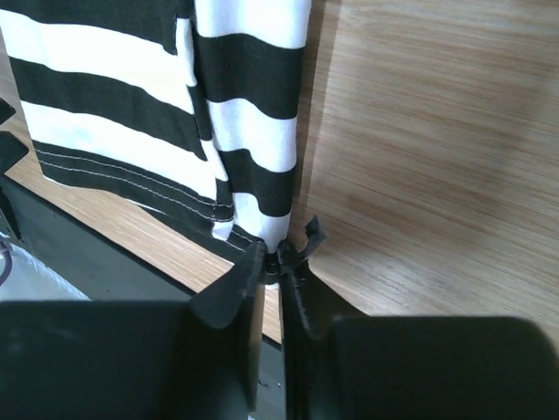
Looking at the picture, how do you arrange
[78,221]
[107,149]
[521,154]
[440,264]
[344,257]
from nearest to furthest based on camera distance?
[521,154], [440,264], [344,257], [107,149], [78,221]

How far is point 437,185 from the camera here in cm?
10.1

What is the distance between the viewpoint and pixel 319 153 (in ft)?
0.383

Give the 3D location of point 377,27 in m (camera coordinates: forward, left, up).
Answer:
(0.087, -0.024, 0.045)

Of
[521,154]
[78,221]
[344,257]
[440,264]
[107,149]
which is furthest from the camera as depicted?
[78,221]

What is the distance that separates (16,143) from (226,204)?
0.126 m

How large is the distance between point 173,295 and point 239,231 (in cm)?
11.4

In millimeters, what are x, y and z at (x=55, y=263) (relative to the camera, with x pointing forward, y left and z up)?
(346, 220, -52)

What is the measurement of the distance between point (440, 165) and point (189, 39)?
0.081 meters

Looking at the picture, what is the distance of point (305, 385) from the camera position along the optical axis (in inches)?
2.38

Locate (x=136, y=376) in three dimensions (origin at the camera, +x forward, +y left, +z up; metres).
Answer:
(0.030, 0.012, -0.014)

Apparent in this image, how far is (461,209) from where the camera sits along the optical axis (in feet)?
0.329

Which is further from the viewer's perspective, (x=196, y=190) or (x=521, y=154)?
(x=196, y=190)

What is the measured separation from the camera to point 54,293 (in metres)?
0.412

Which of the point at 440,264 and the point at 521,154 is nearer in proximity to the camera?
the point at 521,154

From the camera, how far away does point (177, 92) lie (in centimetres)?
12.2

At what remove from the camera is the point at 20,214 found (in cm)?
32.9

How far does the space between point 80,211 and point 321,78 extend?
22.3 centimetres

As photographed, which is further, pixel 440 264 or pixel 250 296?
pixel 440 264

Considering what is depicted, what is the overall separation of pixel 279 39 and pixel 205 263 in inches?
5.29

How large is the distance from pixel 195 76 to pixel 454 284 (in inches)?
4.18

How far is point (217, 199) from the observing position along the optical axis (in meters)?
0.142

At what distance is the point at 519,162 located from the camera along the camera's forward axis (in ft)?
0.282
